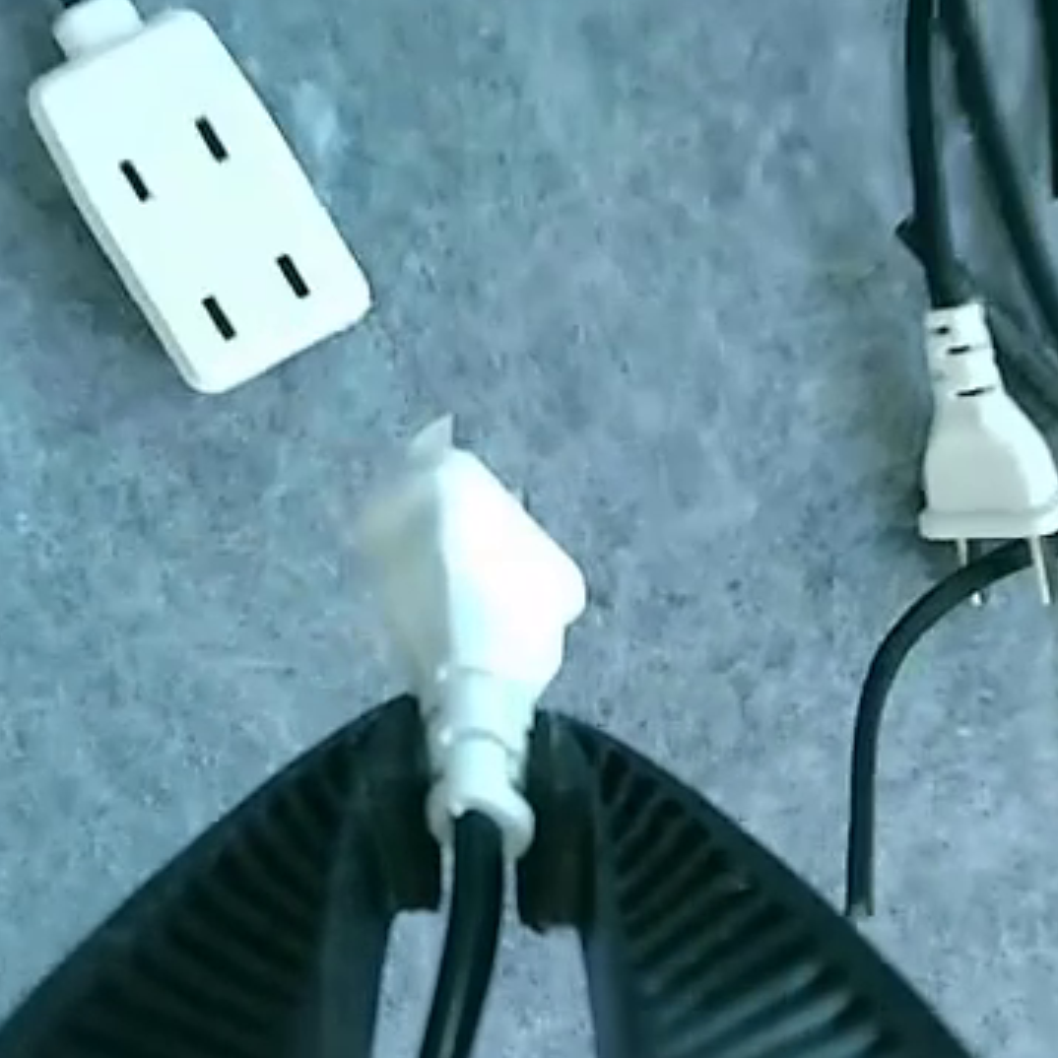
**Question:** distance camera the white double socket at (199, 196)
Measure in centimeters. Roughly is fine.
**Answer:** The white double socket at (199, 196) sits 19 centimeters from the camera.

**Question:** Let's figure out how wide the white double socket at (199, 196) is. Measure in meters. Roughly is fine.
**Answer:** The width of the white double socket at (199, 196) is 0.03 meters.

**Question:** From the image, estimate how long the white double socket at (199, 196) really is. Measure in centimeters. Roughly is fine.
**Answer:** The overall length of the white double socket at (199, 196) works out to 6 centimeters.

